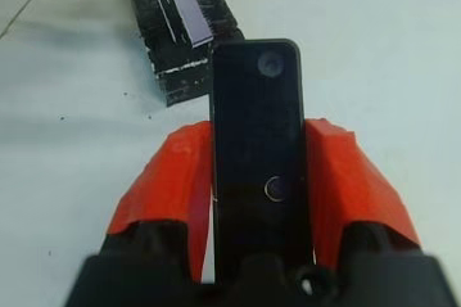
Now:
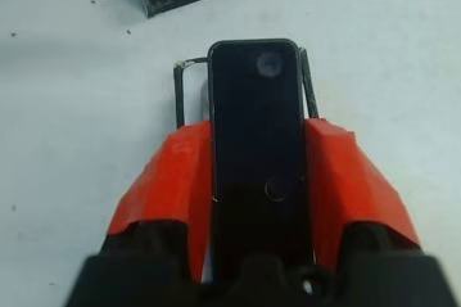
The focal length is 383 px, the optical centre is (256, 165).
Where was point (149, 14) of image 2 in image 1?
[168, 104]
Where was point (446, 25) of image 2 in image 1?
[399, 116]
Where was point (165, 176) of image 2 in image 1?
on the gripper
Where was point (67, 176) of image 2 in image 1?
[93, 227]
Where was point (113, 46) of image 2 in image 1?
[137, 127]
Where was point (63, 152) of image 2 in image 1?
[92, 208]
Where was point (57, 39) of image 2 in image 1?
[95, 121]
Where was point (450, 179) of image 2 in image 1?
hidden
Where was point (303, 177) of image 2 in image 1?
moved
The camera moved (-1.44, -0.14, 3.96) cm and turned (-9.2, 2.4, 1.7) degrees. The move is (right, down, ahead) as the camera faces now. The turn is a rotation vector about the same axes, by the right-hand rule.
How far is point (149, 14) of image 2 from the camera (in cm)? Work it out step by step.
Same point in image 1: (168, 104)
Lens distortion: small
Without the rotation = (168, 104) rotated by (9.2, -2.4, -1.7) degrees = (144, 41)
Parallax in y = 41 − 14 = 27 px
Pixels from centre = 41 − 165 = -124 px
Depth = (focal length × move down − pixels from centre × move ahead) / parallax = (383 × (-0.14) − (-124) × 3.96) / 27 = (-53.62 − (-491.04)) / 27 = 437.42 / 27 = 16.2 cm
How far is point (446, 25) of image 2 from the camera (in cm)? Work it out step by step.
Same point in image 1: (399, 116)
Lens distortion: small
Without the rotation = (399, 116) rotated by (9.2, -2.4, -1.7) degrees = (383, 49)
Parallax in x = 383 − 446 = -63 px
Pixels from centre = 383 − 256 = 127 px
Depth = (focal length × move right − pixels from centre × move ahead) / parallax = (383 × (-1.44) − 127 × 3.96) / (-63) = (-551.52 − 502.92) / (-63) = -1054.44 / (-63) = 16.7 cm
